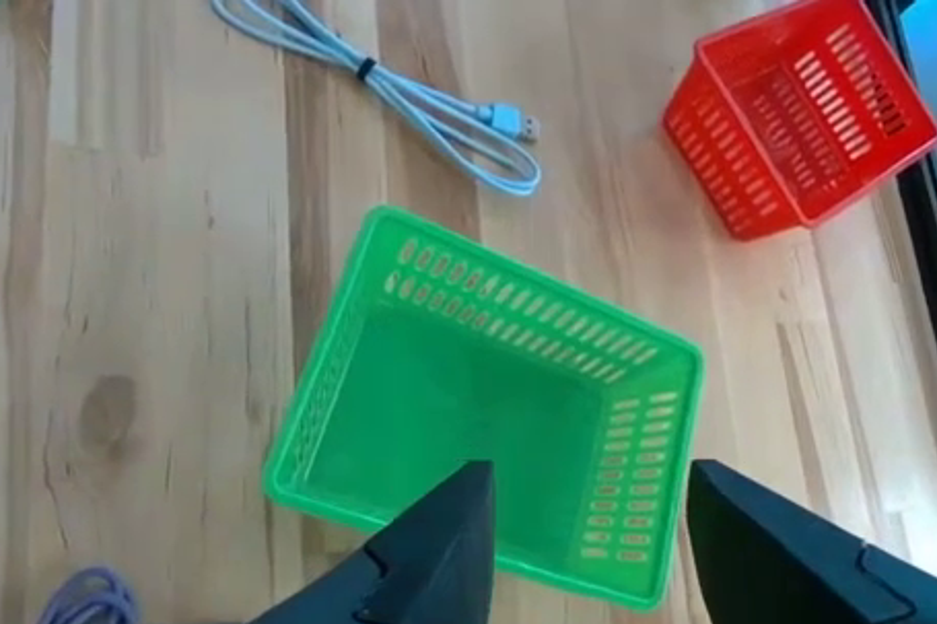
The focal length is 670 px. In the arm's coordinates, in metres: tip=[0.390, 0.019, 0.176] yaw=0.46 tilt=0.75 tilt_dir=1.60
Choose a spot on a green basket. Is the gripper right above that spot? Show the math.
Green basket: at (482, 402)
Where the gripper would land: (400, 545)
Gap right in the image ≈ 0.032 m
Gap up in the image ≈ 0.063 m
Image right, in the arm's axes = (cos(yaw), sin(yaw)) = (cos(0.46), sin(0.46)) = (0.896, 0.444)
Image up, in the arm's axes = (-sin(yaw), cos(yaw)) = (-0.444, 0.896)
Move = gap right × image right + gap up × image up = 0.032 × (0.896, 0.444) + 0.063 × (-0.444, 0.896) = (0.001, 0.071) m
Target = tip + move = (0.390, 0.019) + (0.001, 0.071) = (0.391, 0.090) m
Length of the move = √(0.001² + 0.071²) = 0.071 m
Lined up (within 0.02 m)? 0.071 ≥ 0.02, so no
